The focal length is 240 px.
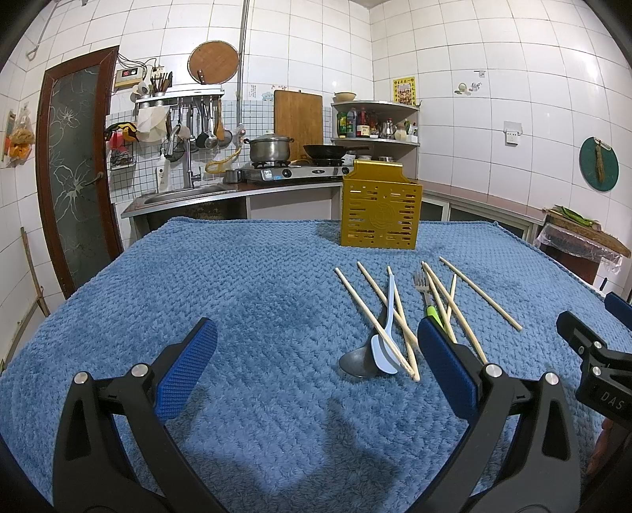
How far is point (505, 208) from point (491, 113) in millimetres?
859

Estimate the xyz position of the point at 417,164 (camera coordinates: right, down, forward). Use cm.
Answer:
(86.8, -74.0, 185.9)

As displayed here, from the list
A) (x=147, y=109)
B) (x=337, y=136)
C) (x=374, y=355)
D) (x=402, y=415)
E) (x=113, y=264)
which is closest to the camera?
(x=402, y=415)

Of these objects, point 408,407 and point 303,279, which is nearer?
point 408,407

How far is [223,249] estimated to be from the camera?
17.29 inches

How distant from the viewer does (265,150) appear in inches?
50.44

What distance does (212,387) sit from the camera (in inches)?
6.61

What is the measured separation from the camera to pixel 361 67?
5.968 feet

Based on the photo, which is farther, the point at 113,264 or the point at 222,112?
the point at 222,112

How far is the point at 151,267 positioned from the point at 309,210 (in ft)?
3.69

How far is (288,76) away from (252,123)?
50.1cm

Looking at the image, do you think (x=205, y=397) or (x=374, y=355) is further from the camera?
(x=374, y=355)

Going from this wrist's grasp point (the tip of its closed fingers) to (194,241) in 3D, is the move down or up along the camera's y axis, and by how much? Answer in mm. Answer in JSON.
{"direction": "up", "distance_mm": 57}

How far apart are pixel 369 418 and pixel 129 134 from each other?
1.61 m

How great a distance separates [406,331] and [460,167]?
1.80 m

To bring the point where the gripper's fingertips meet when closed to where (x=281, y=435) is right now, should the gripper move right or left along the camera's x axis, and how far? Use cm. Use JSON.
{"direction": "left", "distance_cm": 2.4}

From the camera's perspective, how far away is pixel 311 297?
0.30m

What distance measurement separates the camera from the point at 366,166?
0.47m

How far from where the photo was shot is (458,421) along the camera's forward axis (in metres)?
0.13

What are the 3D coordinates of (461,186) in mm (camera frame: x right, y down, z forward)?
(1110, -494, 1580)

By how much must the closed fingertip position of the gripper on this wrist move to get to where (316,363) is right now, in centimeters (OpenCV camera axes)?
(0.1, 6.5, 7.2)

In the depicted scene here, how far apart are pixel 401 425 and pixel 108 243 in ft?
5.80

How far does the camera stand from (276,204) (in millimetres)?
1272

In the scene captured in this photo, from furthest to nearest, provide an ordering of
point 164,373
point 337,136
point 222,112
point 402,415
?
point 337,136 > point 222,112 > point 402,415 > point 164,373

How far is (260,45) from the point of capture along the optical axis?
4.234ft

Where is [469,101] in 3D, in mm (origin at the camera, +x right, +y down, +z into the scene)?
(1140, -1115, 1289)

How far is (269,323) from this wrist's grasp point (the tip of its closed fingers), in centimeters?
14.1
